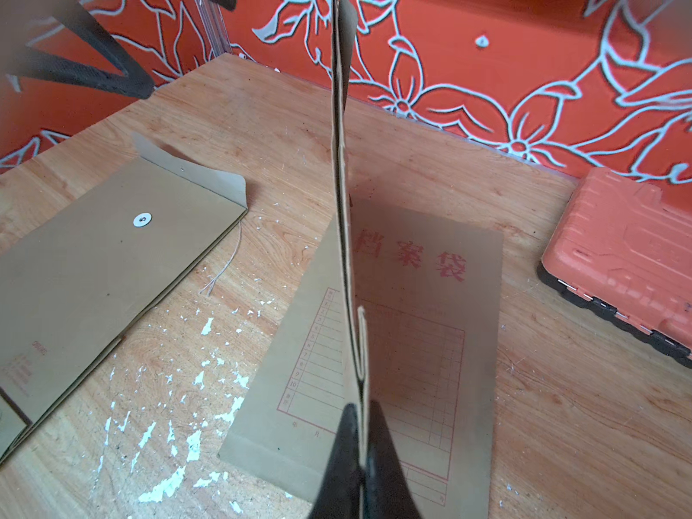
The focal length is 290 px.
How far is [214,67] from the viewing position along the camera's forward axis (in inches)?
26.97

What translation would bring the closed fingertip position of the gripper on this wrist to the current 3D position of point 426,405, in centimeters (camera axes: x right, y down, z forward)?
(7.5, 8.7, 19.3)

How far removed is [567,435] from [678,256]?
0.228 meters

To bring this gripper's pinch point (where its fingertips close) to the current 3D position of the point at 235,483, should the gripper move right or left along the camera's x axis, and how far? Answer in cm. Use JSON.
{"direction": "left", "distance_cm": 10.3}

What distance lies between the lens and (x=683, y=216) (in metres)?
0.343

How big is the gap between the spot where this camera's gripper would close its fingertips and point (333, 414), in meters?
0.216

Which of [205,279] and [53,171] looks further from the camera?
[53,171]

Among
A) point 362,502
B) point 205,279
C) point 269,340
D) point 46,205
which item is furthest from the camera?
point 46,205

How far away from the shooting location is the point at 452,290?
35.3 centimetres

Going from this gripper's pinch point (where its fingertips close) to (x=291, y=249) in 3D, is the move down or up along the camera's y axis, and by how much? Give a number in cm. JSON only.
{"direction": "up", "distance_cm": 6.2}

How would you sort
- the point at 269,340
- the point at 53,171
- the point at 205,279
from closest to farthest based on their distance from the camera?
the point at 269,340, the point at 205,279, the point at 53,171

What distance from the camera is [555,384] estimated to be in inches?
11.58

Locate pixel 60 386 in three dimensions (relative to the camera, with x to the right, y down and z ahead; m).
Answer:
(-0.287, 0.120, 0.312)

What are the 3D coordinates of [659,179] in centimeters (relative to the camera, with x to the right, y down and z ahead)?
(47.5, -11.3, 41.0)

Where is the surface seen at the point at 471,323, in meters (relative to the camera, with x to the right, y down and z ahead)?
(0.145, 0.069, 0.329)

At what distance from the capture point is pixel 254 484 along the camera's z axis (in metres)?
0.267

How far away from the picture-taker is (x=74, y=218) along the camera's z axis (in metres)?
0.443

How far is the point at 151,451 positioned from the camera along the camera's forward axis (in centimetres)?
28.6

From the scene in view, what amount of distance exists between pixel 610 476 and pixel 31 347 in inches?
23.45

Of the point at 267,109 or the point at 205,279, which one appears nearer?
the point at 205,279

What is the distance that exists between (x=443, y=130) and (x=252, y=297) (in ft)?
1.485

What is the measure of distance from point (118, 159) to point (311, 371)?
48.8 centimetres

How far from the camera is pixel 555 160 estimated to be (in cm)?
47.6

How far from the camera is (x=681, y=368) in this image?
0.968 ft

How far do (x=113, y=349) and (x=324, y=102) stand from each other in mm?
513

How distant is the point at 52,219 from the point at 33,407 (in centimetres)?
26.3

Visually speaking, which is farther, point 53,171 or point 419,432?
point 53,171
